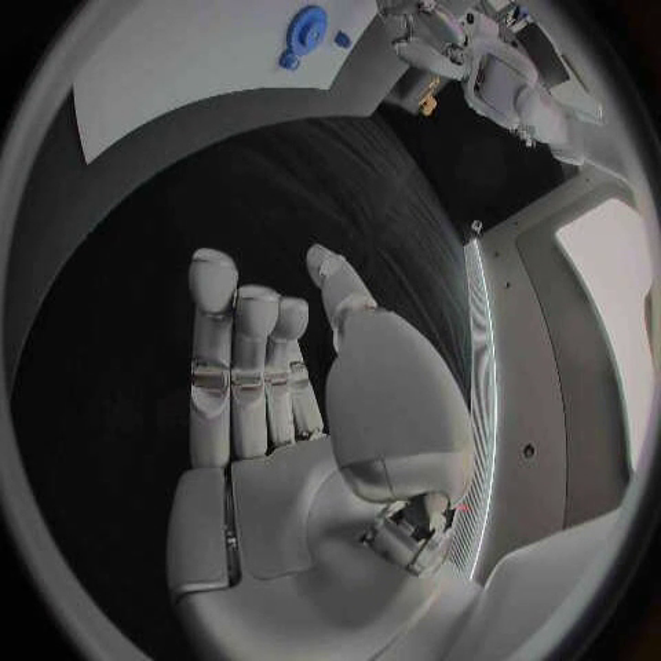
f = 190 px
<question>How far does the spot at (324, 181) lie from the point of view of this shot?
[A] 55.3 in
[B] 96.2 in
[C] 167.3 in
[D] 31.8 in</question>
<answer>D</answer>
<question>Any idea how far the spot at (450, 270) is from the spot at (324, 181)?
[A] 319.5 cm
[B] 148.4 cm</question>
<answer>B</answer>
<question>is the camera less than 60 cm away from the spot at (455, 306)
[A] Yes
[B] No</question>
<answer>B</answer>
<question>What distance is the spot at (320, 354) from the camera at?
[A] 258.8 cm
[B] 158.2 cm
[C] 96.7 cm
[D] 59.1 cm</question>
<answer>D</answer>
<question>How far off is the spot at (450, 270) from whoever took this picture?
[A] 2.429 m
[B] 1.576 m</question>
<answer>B</answer>
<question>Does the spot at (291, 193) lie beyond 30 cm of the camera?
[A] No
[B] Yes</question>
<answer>B</answer>
